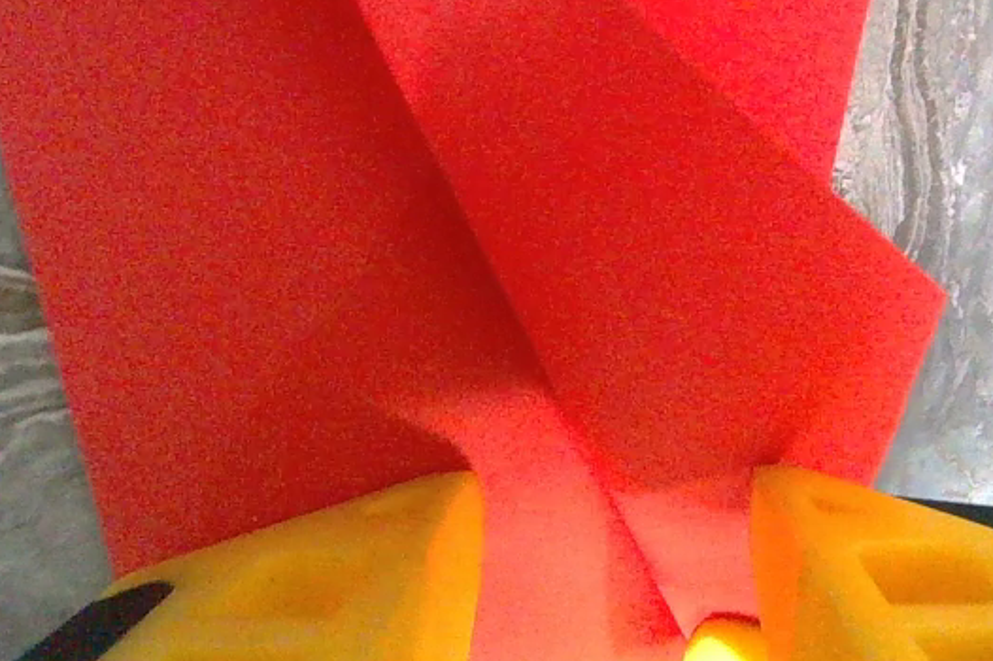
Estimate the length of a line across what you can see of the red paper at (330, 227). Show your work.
True size ~ 9.5 cm
Endpoints: (25, 227), (869, 227)
Apparent size = 869 - 25 = 844 px
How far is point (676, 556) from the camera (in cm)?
11.1
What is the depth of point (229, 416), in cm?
6.7
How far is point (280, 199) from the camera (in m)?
0.063
